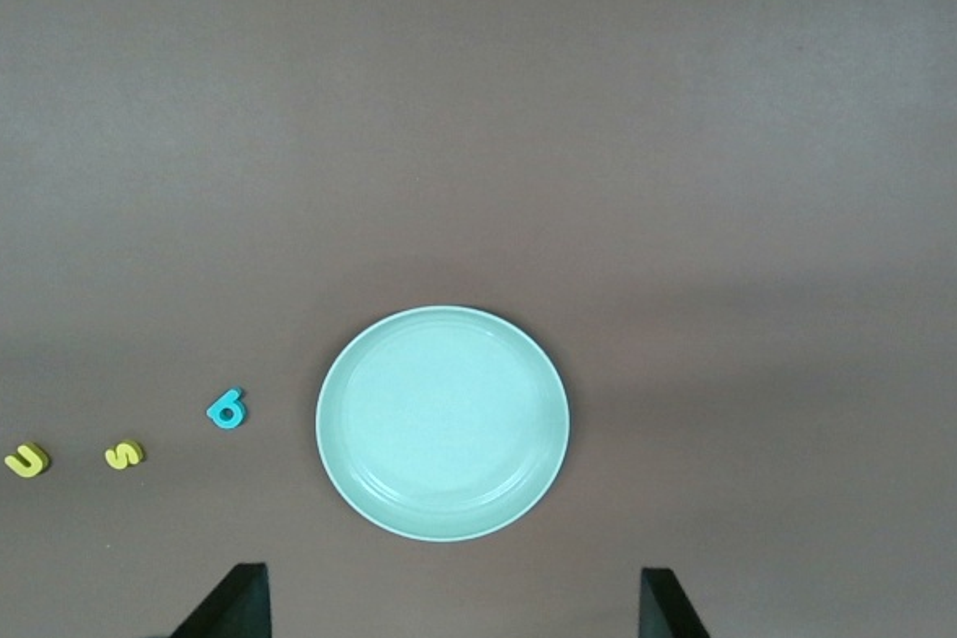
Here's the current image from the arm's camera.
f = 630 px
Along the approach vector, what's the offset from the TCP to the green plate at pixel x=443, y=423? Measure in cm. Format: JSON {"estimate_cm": 34.9}
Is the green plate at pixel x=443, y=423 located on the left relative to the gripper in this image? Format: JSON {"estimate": true}
